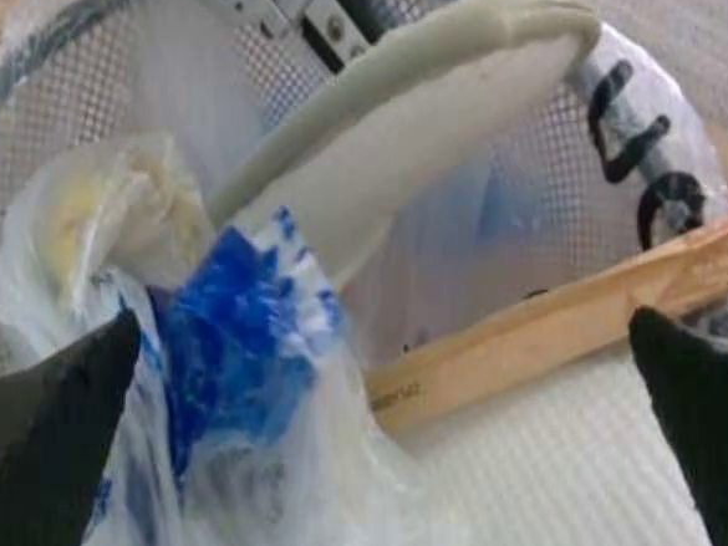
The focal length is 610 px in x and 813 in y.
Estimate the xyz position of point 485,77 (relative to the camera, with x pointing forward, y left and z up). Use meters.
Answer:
(0.142, -0.028, 0.033)

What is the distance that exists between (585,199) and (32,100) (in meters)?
0.167

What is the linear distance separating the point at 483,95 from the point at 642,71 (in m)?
0.066

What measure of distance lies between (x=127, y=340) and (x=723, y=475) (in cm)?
10.8

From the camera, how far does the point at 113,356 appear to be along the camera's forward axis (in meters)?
0.107

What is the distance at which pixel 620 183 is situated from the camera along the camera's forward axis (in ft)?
0.609

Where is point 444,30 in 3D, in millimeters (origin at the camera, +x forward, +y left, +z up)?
(137, -18, 40)

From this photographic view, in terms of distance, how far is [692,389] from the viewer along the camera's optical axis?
0.107m

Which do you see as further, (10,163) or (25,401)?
(10,163)

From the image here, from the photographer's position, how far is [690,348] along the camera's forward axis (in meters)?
0.108

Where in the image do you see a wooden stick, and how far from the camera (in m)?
(600, 297), 0.161 m

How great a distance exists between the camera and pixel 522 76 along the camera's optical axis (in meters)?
0.144

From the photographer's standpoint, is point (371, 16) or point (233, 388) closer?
point (233, 388)

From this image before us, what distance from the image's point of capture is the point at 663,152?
0.175 m

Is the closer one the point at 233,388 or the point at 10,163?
the point at 233,388

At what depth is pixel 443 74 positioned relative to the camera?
14.0 centimetres

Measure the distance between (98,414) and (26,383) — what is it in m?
0.014

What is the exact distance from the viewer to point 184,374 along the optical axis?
128 millimetres
